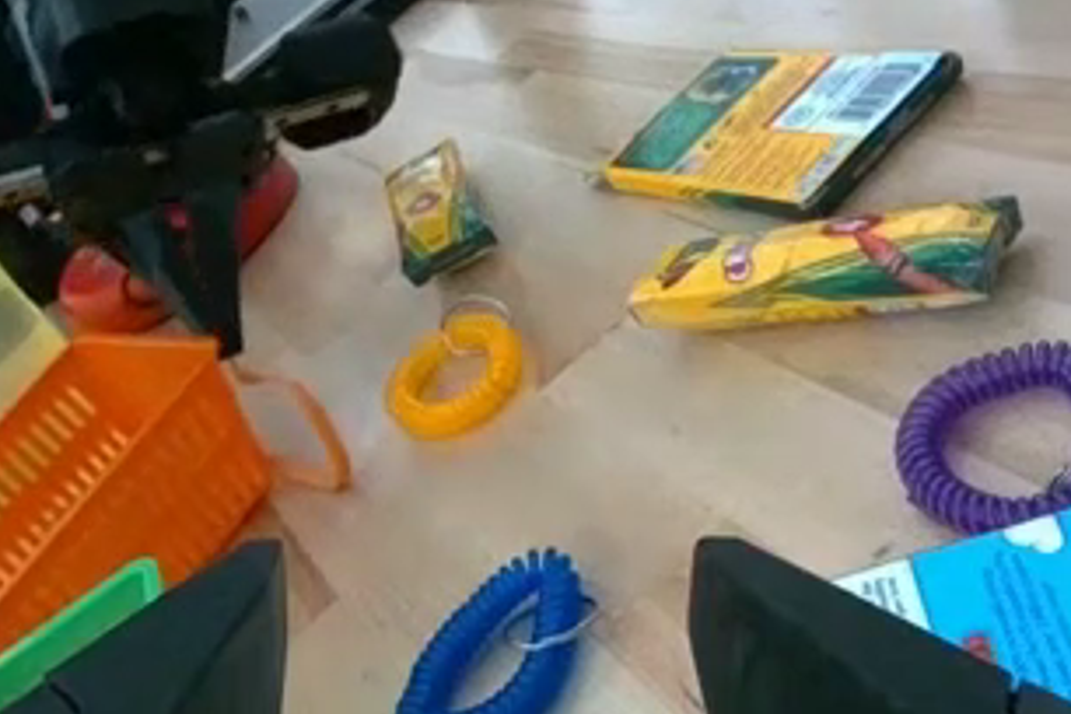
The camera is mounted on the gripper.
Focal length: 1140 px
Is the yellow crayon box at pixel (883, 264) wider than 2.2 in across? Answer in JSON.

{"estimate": false}

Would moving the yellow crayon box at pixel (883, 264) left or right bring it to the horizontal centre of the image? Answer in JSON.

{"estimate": "left"}

